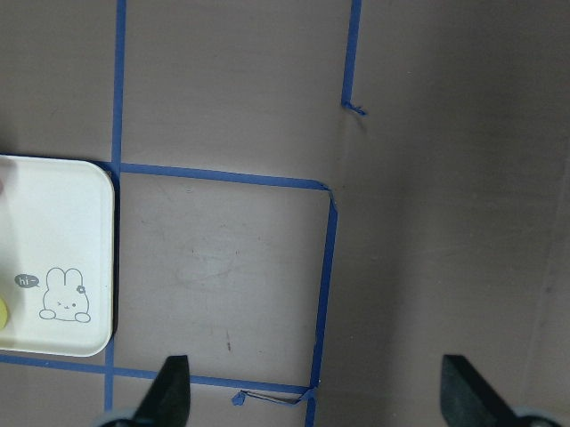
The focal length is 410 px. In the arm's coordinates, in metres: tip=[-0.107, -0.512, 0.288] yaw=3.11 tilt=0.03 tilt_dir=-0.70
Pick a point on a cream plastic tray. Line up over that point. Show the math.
Cream plastic tray: at (56, 202)
Where the gripper would land: (306, 241)
Gap right in the picture ≈ -0.277 m
Gap up in the picture ≈ 0.048 m
Picture right, in the arm's axes = (cos(yaw), sin(yaw)) = (cos(3.11), sin(3.11)) = (-1.000, 0.032)
Picture up, in the arm's axes = (-sin(yaw), cos(yaw)) = (-0.032, -1.000)
Move = gap right × picture right + gap up × picture up = -0.277 × (-1.000, 0.032) + 0.048 × (-0.032, -1.000) = (0.275, -0.057) m
Goal = tip + move = (-0.107, -0.512) + (0.275, -0.057) = (0.168, -0.569) m
Distance to move = √(0.275² + (-0.057)²) = 0.281 m
Lined up before moving (within 0.02 m)? 0.281 ≥ 0.02, so no
